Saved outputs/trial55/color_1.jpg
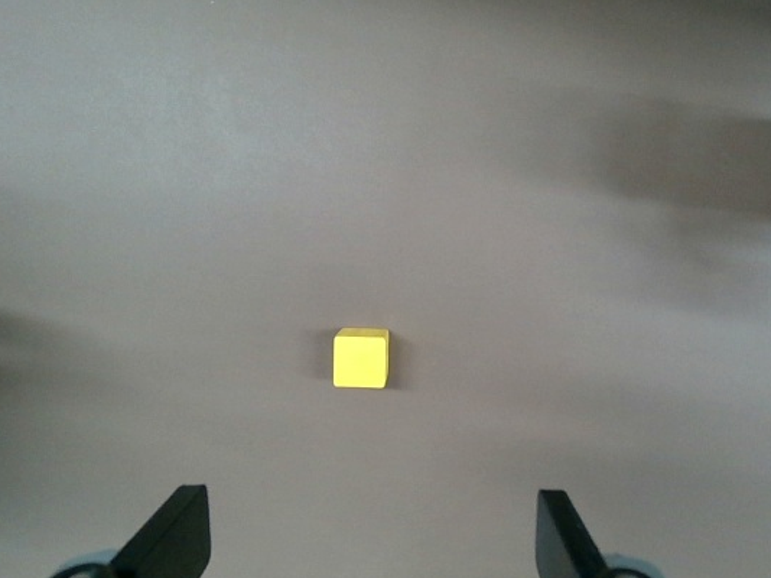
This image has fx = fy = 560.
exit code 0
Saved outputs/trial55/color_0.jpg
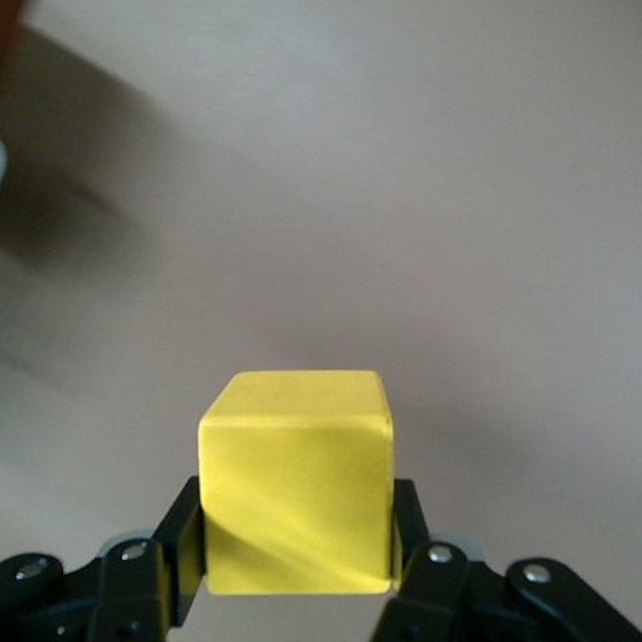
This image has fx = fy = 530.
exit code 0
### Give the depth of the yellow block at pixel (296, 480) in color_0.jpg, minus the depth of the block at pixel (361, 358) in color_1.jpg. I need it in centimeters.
-39.4 cm

